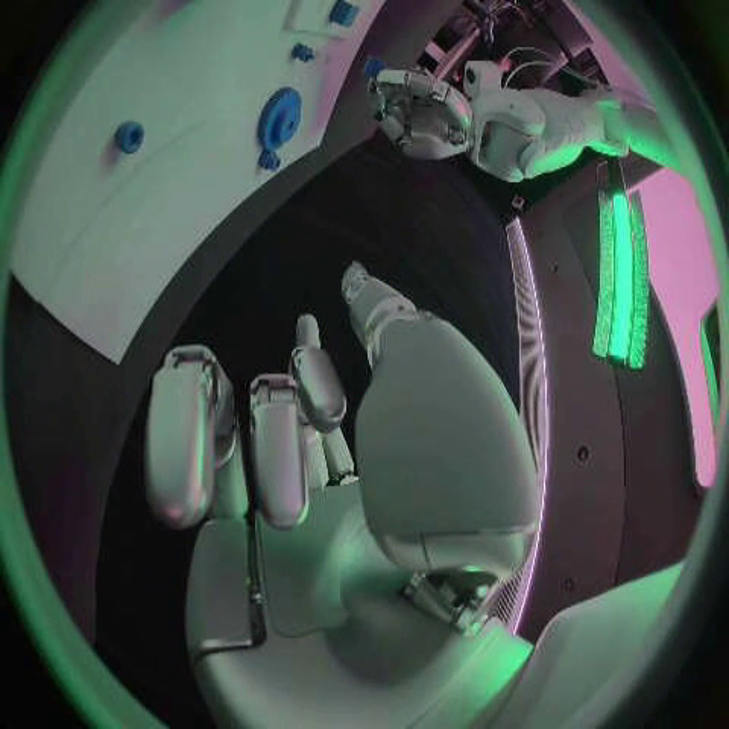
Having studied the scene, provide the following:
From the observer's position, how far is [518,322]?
6.031ft

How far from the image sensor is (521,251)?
194.2 cm

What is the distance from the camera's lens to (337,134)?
0.34 m

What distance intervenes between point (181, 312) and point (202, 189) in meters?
0.13

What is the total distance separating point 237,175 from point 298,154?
0.439ft

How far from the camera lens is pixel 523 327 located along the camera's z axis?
1773 millimetres

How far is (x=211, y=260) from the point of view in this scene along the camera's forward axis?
8.40 inches

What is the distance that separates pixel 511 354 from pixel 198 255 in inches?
82.05

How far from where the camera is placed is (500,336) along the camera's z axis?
56.37 inches

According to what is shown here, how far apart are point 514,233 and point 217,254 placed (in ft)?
10.57

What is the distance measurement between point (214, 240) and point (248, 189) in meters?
0.07

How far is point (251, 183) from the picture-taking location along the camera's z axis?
189 millimetres

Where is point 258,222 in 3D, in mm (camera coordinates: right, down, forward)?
(-169, -186, 283)

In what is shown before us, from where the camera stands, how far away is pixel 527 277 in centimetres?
180.8

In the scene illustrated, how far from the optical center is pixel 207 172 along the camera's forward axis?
0.388 feet

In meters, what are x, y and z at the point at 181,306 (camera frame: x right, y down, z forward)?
(-0.220, -0.056, 0.189)

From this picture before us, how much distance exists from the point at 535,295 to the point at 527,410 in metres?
1.02

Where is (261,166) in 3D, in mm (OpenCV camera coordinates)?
(-115, -184, 179)
